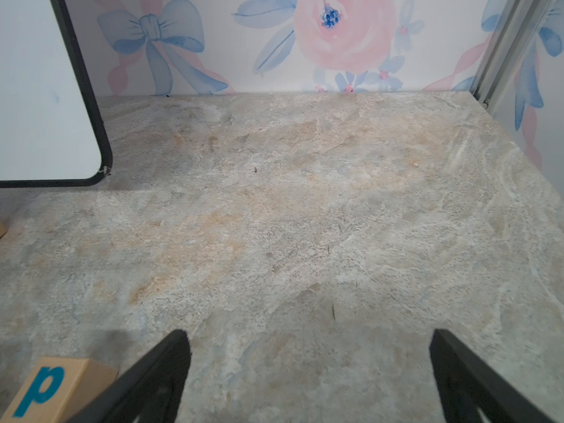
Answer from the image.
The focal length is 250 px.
Q: how far are the fingertips from the block located at (x=65, y=382)? (in centimetres) Return JSON.
Answer:
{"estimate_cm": 14}
You're looking through the wrist camera. How would you move to aim straight at the white board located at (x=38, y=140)? (in centimetres) Return JSON. Count left and up as positive.
Answer:
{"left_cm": 20, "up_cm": 4}
What distance along the pointing axis separates the jaws from the white board? (in centimetres) Return JSON.
Answer:
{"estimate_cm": 11}
